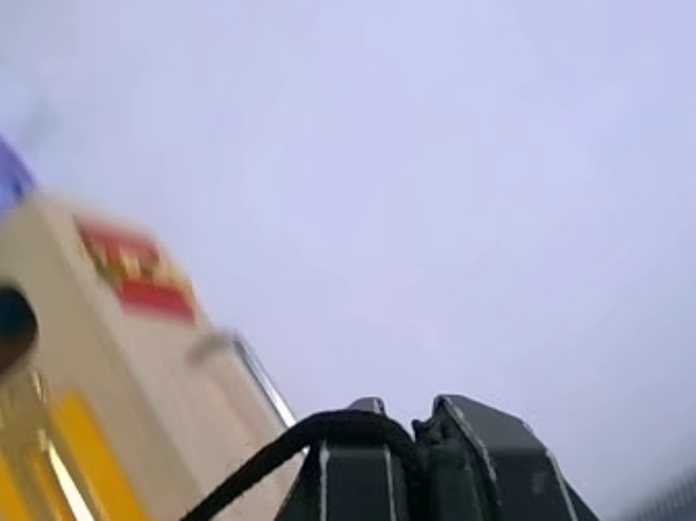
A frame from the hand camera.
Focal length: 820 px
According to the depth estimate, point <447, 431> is 8.7 centimetres from the camera.
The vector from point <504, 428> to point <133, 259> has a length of 36.5 centimetres.
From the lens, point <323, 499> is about 7.1 centimetres away.
